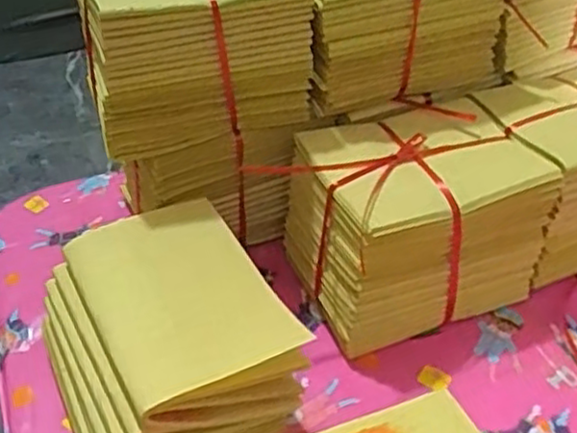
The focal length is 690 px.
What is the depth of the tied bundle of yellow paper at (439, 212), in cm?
55.6
